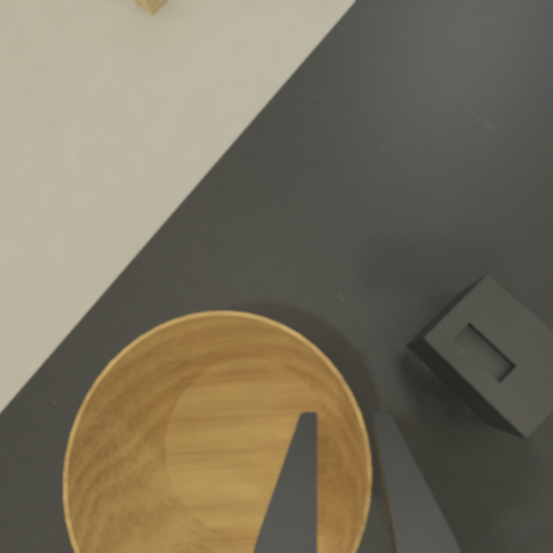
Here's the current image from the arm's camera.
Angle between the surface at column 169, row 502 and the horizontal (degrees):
61
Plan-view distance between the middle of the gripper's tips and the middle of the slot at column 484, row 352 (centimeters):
7.0
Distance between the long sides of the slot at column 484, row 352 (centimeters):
1.1
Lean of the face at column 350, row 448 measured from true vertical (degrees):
18
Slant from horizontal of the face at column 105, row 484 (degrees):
77
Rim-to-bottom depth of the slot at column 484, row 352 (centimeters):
0.6
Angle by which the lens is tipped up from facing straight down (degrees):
16
